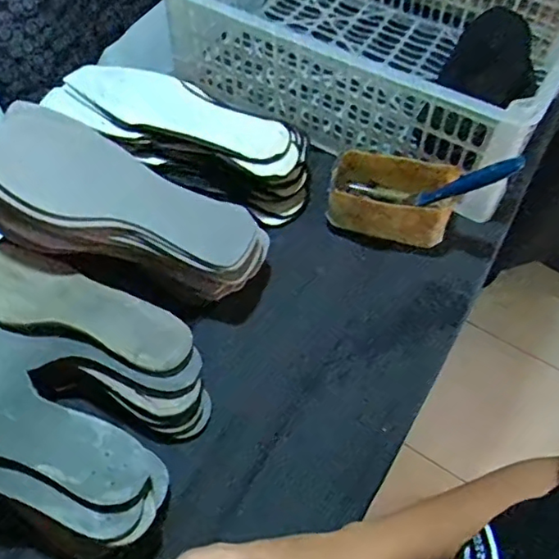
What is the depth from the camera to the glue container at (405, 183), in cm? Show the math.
Edges: (328, 188), (453, 209)
Actual size parallel to the image plane ≈ 13.5 cm
Apparent size = sqrt((453 - 328)^2 + (209 - 188)^2) = 127 px
Focal length ≈ 560 px
Depth = focal length * actual size / apparent size = 560 * 13.5 / 127 = 59.5 cm
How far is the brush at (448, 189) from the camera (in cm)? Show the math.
Edges: (348, 190), (525, 162)
Actual size parallel to the image plane ≈ 17.9 cm
Apparent size = sqrt((525 - 348)^2 + (190 - 162)^2) = 179 px
Depth = focal length * actual size / apparent size = 560 * 17.9 / 179 = 56.0 cm
